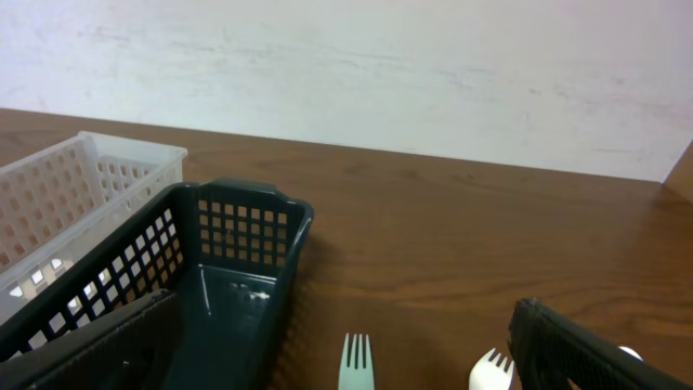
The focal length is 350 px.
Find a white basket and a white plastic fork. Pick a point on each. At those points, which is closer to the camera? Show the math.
White basket: pixel (76, 189), depth ≈ 35.7 cm
White plastic fork: pixel (352, 373), depth ≈ 25.5 cm
Depths: 25.5 < 35.7
Closer to the camera: white plastic fork
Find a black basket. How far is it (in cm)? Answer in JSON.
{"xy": [208, 245], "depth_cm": 33.1}
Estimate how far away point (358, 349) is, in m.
0.28
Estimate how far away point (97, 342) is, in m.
0.07
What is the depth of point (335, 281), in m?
0.34
